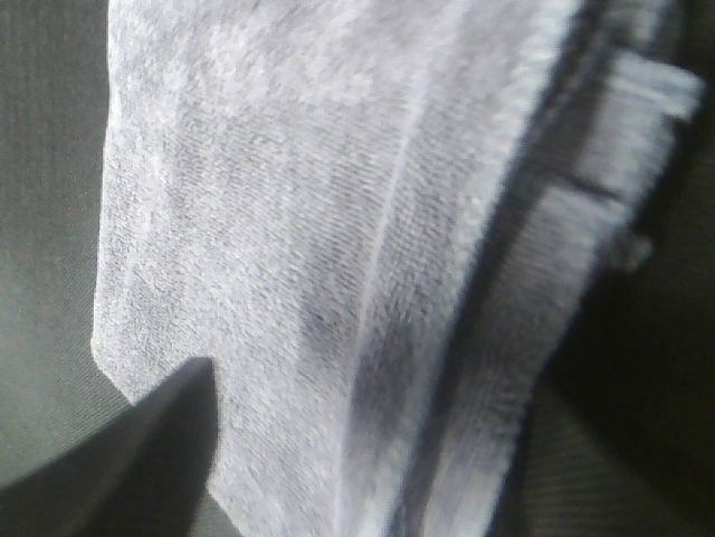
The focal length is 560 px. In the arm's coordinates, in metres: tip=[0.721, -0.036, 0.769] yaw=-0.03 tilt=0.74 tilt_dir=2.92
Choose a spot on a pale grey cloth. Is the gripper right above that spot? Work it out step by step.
Pale grey cloth: at (311, 156)
Going straight down, the gripper lands at: (372, 386)
Gap right in the image ≈ -0.023 m
Gap up in the image ≈ 0.049 m
Image right, in the arm's axes = (cos(yaw), sin(yaw)) = (cos(-0.03), sin(-0.03)) = (1.000, -0.030)
Image up, in the arm's axes = (-sin(yaw), cos(yaw)) = (0.030, 1.000)
Move = gap right × image right + gap up × image up = -0.023 × (1.000, -0.030) + 0.049 × (0.030, 1.000) = (-0.022, 0.050) m
Goal = tip + move = (0.721, -0.036) + (-0.022, 0.050) = (0.699, 0.014) m
Distance to move = √((-0.022)² + 0.050²) = 0.055 m
Lined up (within 0.02 m)? 0.055 ≥ 0.02, so no
